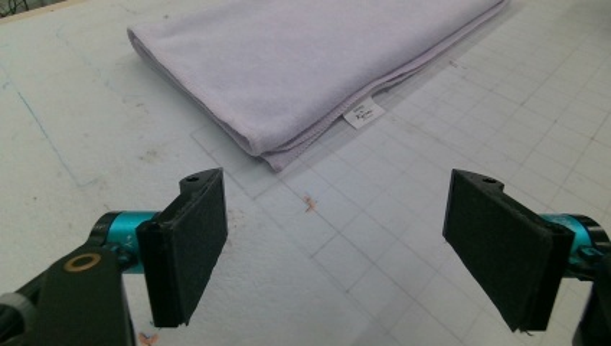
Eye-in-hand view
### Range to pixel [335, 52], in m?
Roughly 0.274 m from the viewpoint.

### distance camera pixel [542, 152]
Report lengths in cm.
I'd say 20.5 cm.

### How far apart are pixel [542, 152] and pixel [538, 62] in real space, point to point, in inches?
I'd say 4.6 in.

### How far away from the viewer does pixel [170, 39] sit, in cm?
Depth: 28.2 cm.

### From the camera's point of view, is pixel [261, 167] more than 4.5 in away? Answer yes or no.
Yes.

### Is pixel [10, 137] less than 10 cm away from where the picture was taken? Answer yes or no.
No.

